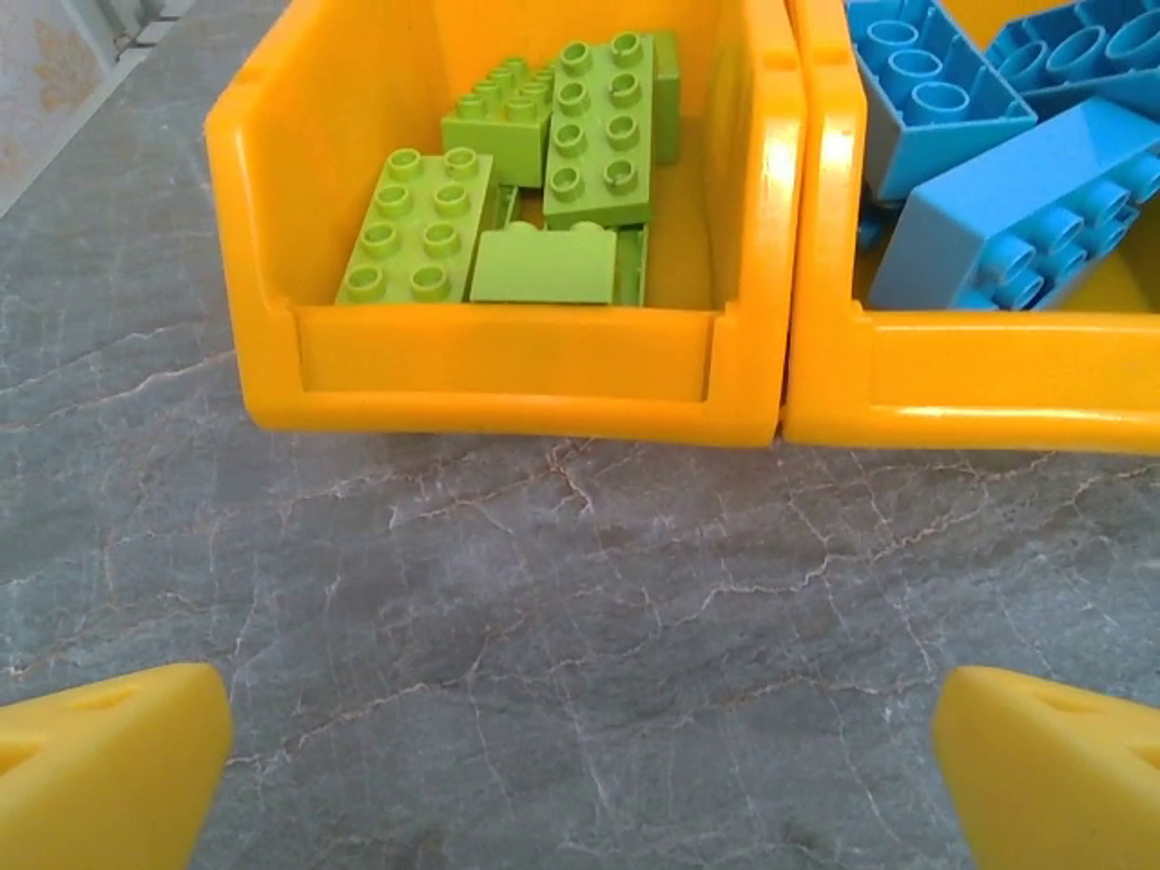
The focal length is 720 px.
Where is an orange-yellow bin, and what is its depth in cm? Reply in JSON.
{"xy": [352, 80], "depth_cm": 18.9}
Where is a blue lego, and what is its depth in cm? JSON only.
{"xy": [1001, 234], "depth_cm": 14.1}
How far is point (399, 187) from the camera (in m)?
0.193
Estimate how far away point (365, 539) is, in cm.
17.6
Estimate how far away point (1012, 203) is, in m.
0.147
